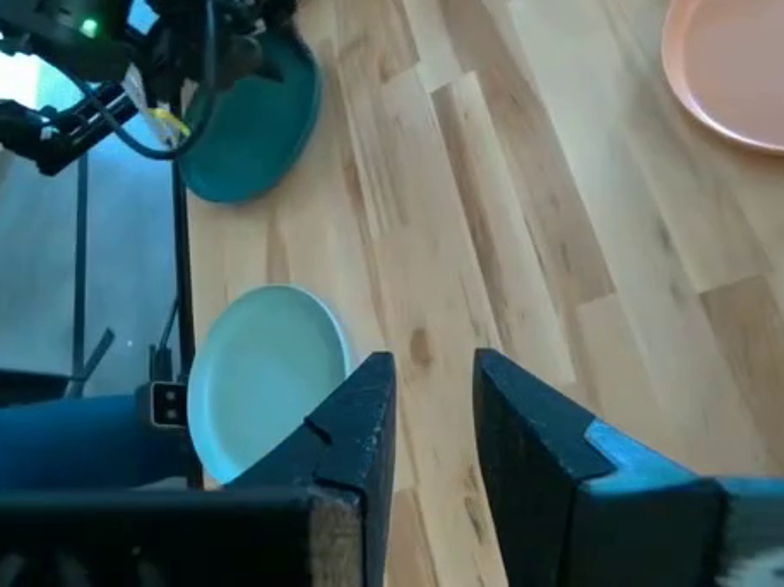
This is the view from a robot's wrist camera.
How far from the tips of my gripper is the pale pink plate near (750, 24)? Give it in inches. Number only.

16.1

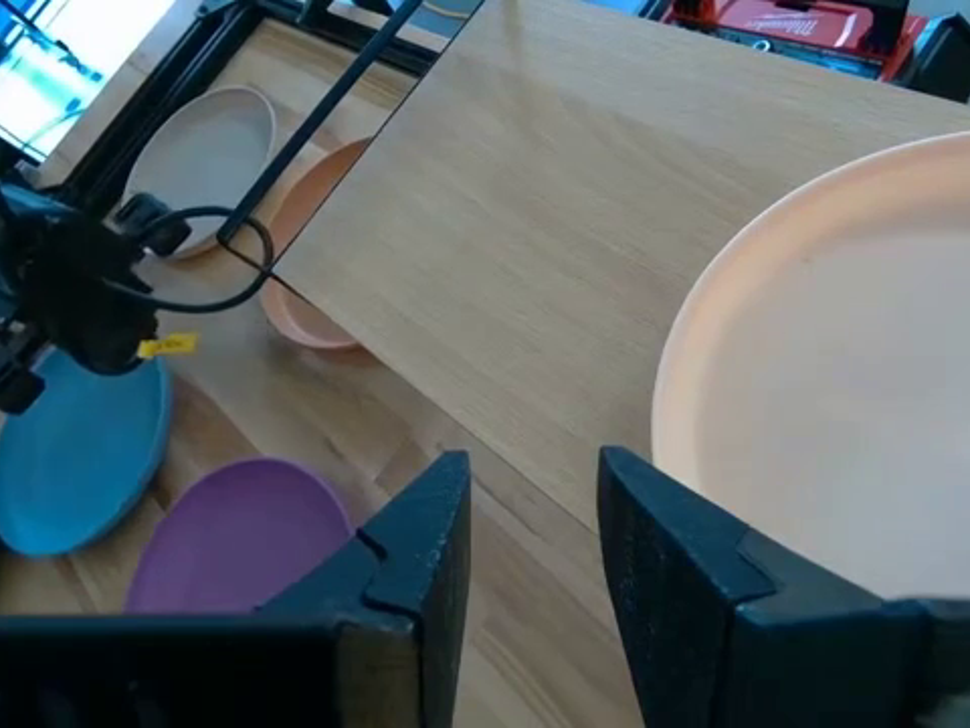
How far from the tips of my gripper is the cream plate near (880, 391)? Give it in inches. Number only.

6.0

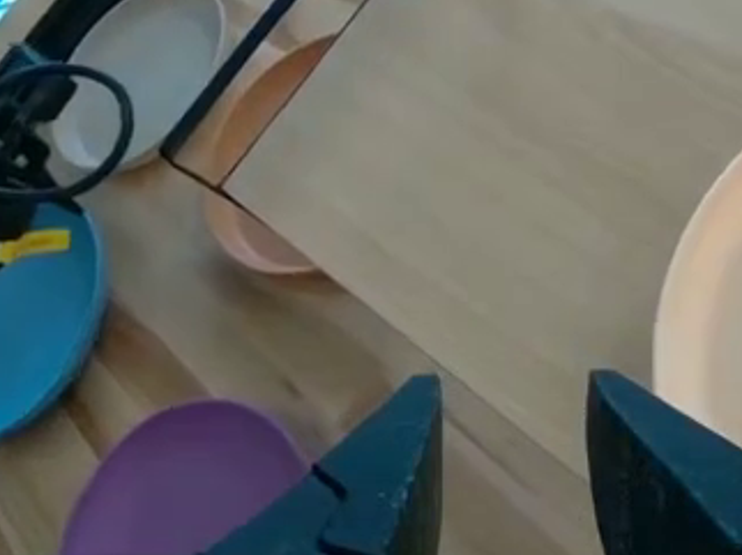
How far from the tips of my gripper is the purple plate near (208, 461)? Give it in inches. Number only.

15.7

